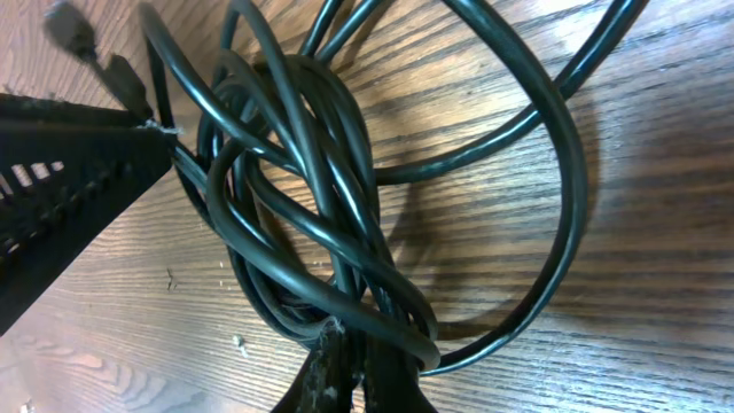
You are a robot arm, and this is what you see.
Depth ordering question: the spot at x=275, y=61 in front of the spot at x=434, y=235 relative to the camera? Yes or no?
Yes
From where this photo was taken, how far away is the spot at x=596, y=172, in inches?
3.3 in
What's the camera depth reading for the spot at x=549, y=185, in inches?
3.6 in
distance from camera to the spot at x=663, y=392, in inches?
3.4 in
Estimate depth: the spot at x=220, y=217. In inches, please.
3.1 in
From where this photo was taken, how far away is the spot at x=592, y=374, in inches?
3.7 in
